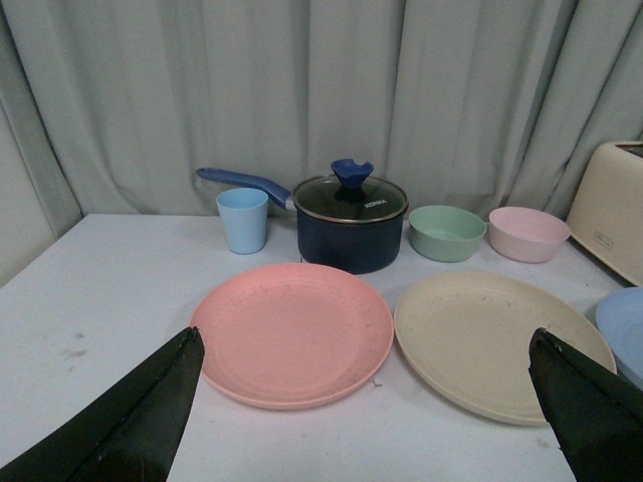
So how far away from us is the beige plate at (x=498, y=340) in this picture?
about 0.452 m
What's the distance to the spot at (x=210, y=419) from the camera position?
about 0.371 m
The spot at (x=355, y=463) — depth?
about 0.337 m
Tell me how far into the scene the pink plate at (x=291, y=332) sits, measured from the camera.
about 0.462 m
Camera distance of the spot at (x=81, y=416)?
about 0.069 m
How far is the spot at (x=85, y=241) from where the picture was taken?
about 0.635 m
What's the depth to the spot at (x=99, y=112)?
about 0.604 m
